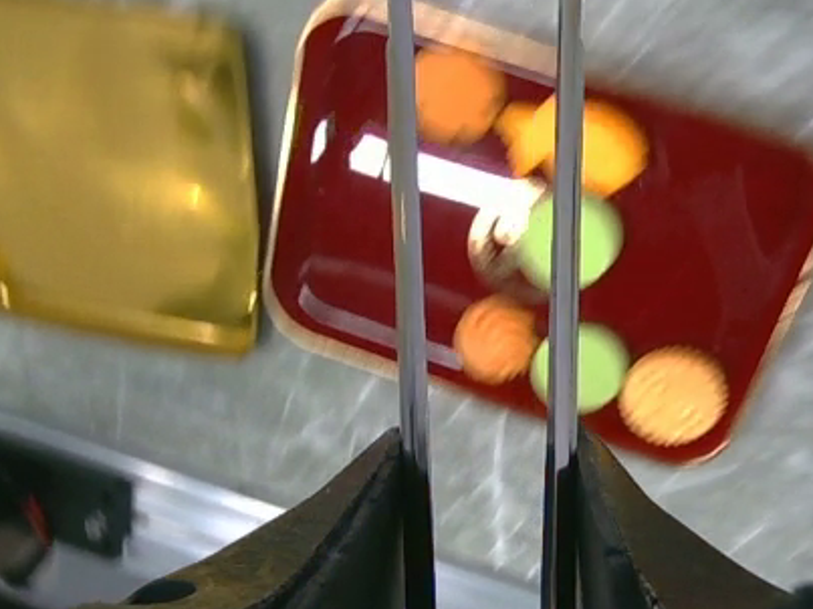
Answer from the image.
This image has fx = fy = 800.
What's the actual width across the orange swirl cookie at (x=672, y=402)? Use mm. A rough figure will do. Say it as you would aloud. Answer: fifty millimetres
I'd like the distance from the camera to the orange swirl cookie at (x=672, y=402). Use mm. A rough figure will do. Say it as you would aloud. Answer: three hundred eighty-one millimetres
How far is it from the shiny gold square tray at (x=89, y=142) over to the orange swirl cookie at (x=672, y=402)? Use mm. A rough figure will do. Say it as you would aloud. Answer: three hundred nineteen millimetres
What's the distance from my viewpoint to the shiny gold square tray at (x=89, y=142)? Use mm. A rough figure will do. Say it as you would aloud. Answer: three hundred ninety-eight millimetres
What's the depth to the red tray at (x=731, y=212)? Use mm. A rough figure will do. Say it as you would aloud. Answer: three hundred forty-eight millimetres
